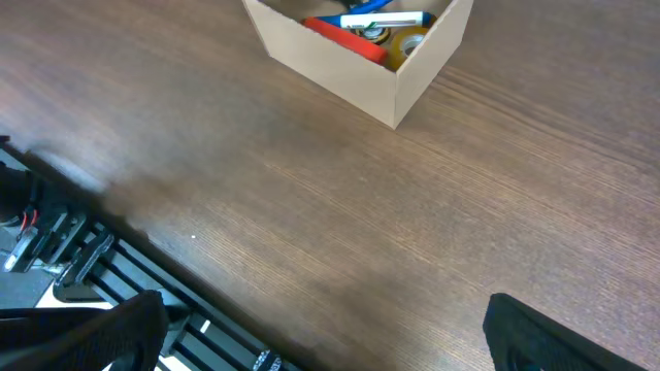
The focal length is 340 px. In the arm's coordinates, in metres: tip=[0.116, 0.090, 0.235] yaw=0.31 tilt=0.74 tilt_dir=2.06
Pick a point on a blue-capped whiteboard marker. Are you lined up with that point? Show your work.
Blue-capped whiteboard marker: pixel (402, 19)
Going straight down, the gripper lands at: (366, 293)
Error right in the image ≈ 0.050 m
Error up in the image ≈ 0.296 m
Image right, in the arm's axes = (cos(yaw), sin(yaw)) = (cos(0.31), sin(0.31)) = (0.952, 0.305)
Image up, in the arm's axes = (-sin(yaw), cos(yaw)) = (-0.305, 0.952)
Move = error right · image right + error up · image up = 0.050 · (0.952, 0.305) + 0.296 · (-0.305, 0.952) = (-0.043, 0.297) m
New position = tip + move = (0.116, 0.090) + (-0.043, 0.297) = (0.073, 0.387) m
Length of the move = √((-0.043)² + 0.297²) = 0.300 m
Lined up (within 0.02 m)? 0.300 ≥ 0.02, so no
